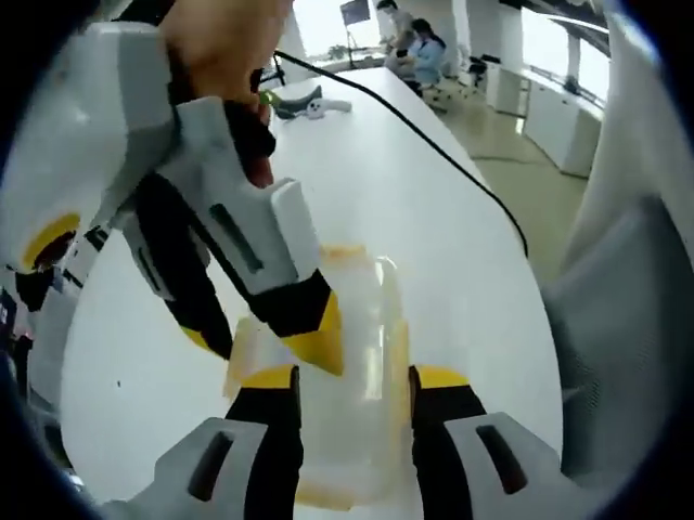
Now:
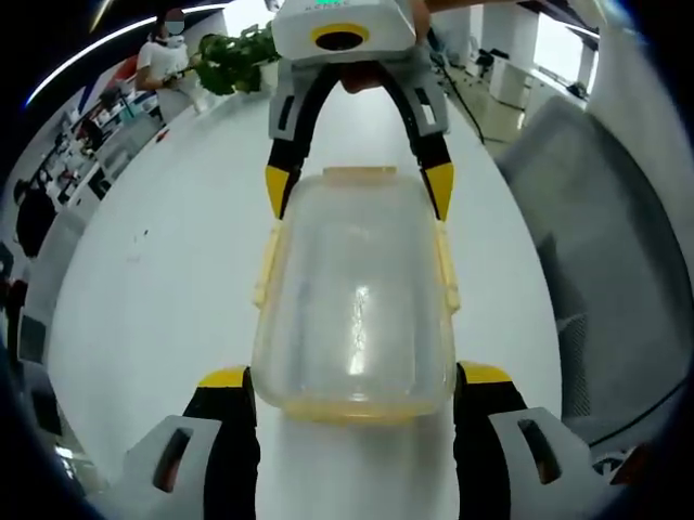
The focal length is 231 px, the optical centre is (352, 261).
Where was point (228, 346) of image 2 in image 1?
out of view
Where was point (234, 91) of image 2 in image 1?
hidden
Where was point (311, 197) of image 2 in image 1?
out of view
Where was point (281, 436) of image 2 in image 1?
out of view
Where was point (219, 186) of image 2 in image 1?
[173, 355]
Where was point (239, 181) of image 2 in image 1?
[191, 356]
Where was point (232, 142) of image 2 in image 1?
hidden
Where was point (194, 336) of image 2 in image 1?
out of view
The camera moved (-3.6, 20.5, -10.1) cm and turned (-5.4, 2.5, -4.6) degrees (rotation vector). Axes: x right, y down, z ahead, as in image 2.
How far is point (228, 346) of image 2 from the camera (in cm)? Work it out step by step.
Match in image 1: out of view, so can't triangulate
Estimated depth ≈ 18.7 cm
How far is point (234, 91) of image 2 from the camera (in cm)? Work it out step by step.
Match in image 1: hidden, so can't triangulate
Estimated depth ≈ 53.1 cm
